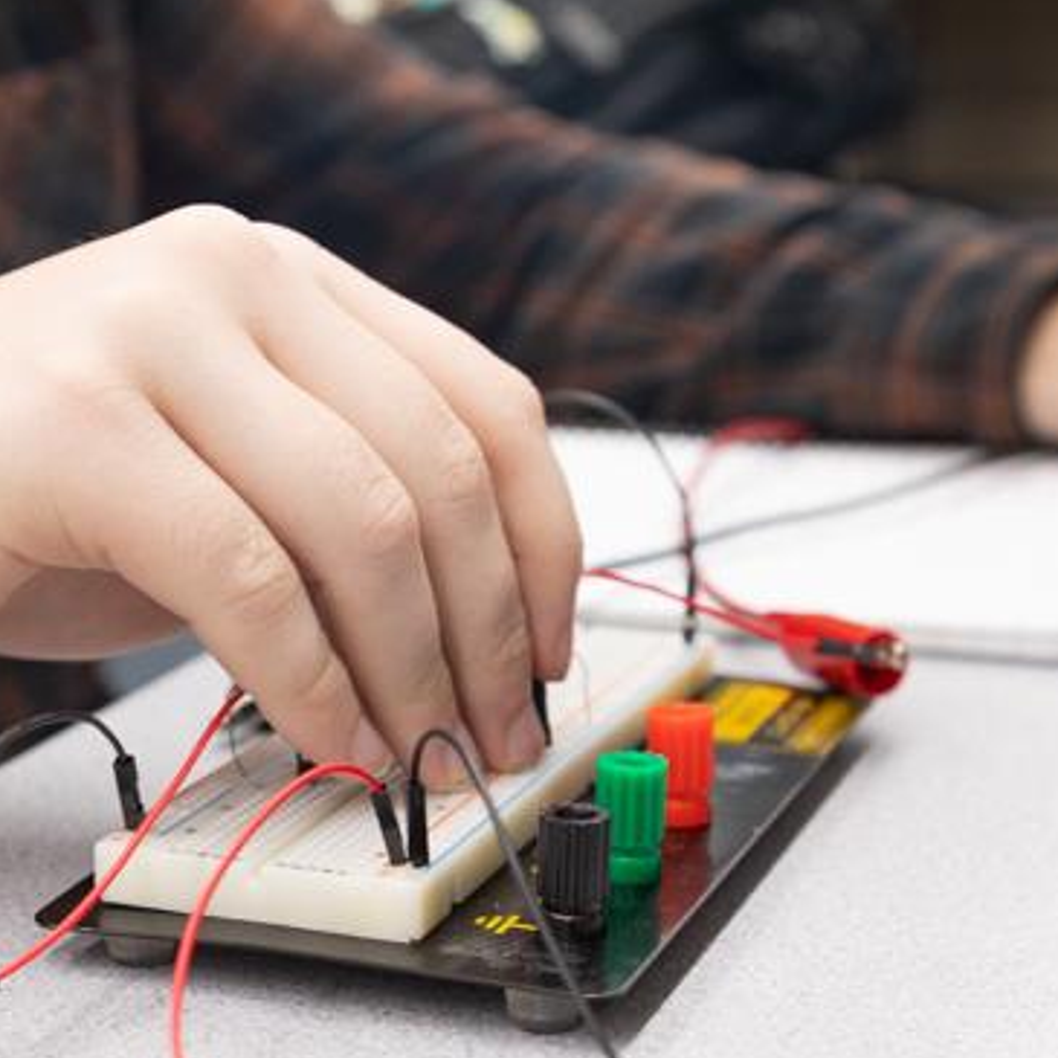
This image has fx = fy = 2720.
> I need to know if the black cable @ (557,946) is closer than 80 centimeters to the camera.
Yes.
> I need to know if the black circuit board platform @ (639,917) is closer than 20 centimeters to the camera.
No.
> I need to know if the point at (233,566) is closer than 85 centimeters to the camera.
Yes.
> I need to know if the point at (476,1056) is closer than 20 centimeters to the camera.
No.
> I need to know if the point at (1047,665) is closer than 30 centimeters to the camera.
No.
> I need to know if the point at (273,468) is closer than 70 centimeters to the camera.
Yes.
